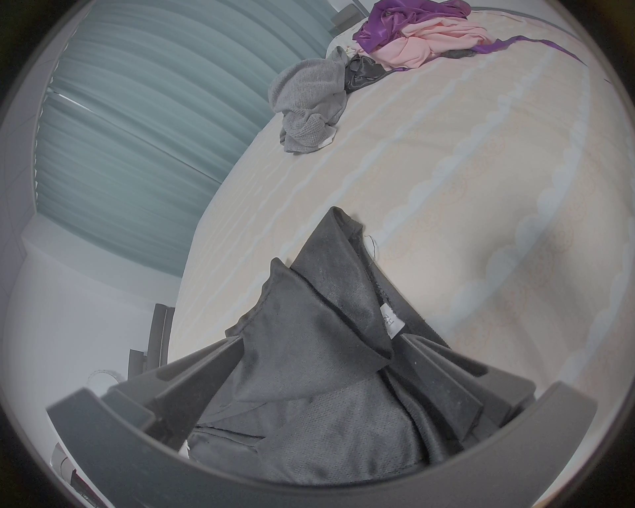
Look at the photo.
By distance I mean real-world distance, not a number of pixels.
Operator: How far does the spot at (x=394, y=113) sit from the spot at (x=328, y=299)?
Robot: 23.4 cm
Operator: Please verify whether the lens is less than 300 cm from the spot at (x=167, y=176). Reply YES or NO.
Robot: YES
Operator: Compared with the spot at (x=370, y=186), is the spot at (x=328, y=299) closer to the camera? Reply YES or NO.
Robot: YES
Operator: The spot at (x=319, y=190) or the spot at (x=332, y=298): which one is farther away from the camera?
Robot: the spot at (x=319, y=190)
